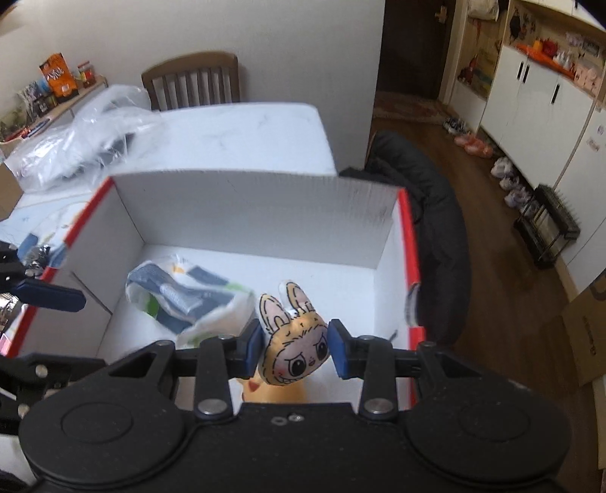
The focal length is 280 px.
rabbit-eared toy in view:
1
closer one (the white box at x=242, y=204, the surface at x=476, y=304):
The white box at x=242, y=204
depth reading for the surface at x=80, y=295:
6.2 inches
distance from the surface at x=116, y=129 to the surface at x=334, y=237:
17.4 inches
